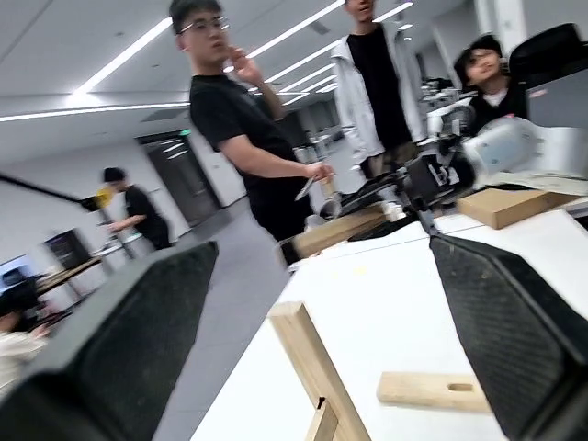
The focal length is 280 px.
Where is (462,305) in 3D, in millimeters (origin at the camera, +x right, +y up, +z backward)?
(45, -20, -80)

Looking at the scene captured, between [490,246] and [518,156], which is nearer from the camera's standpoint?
[490,246]

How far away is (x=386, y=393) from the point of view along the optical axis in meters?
0.376

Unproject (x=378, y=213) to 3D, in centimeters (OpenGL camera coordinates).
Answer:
(8.1, 2.4, -30.4)

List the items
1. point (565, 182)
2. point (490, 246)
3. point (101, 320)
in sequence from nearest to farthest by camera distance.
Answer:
point (101, 320), point (490, 246), point (565, 182)

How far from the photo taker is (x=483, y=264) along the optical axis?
6.7 cm

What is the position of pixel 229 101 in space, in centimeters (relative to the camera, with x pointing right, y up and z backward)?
(-27.7, 49.3, -102.4)

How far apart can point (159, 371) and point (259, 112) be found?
3.809 feet

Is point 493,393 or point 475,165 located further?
point 475,165

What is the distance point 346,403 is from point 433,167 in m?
0.240

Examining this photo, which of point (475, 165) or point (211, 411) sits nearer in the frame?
point (475, 165)

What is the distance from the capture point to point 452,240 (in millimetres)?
85

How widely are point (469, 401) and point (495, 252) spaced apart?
35.1cm

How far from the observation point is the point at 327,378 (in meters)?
0.227

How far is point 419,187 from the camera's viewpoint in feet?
0.952

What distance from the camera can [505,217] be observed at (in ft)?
2.209

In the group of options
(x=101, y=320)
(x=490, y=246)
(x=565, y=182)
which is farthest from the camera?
(x=565, y=182)

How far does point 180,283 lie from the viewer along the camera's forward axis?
0.073 meters

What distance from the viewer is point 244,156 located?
3.289 feet

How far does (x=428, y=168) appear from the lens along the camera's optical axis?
0.290 m

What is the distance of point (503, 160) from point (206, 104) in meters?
0.993

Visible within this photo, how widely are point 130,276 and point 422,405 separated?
1.338ft

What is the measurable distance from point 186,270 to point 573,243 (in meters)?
0.725
